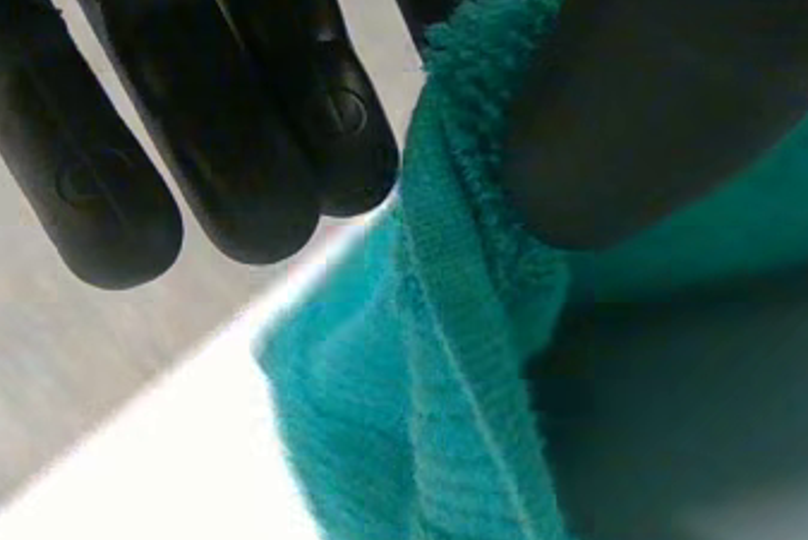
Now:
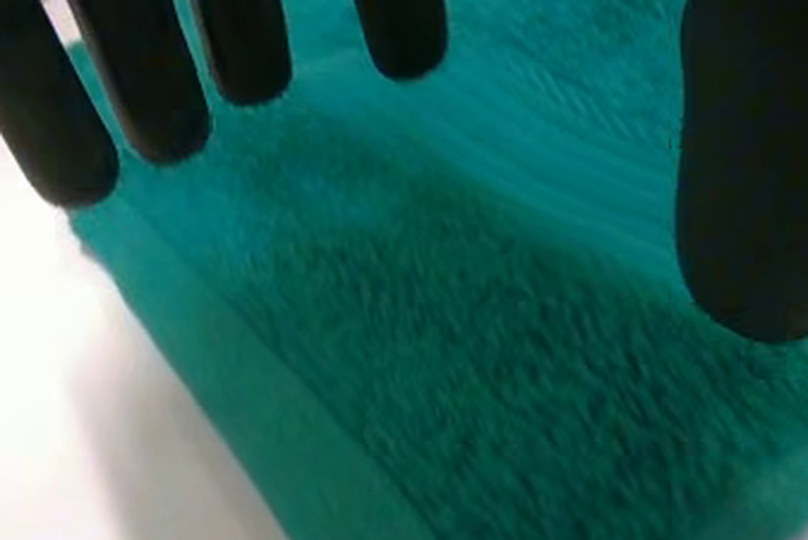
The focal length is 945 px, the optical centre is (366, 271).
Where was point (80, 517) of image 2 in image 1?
out of view
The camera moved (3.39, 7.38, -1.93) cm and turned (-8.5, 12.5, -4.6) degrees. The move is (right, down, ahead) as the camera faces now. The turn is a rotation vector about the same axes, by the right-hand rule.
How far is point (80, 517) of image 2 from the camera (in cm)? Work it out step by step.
In image 1: out of view, so can't triangulate
Estimated depth ≈ 17.2 cm
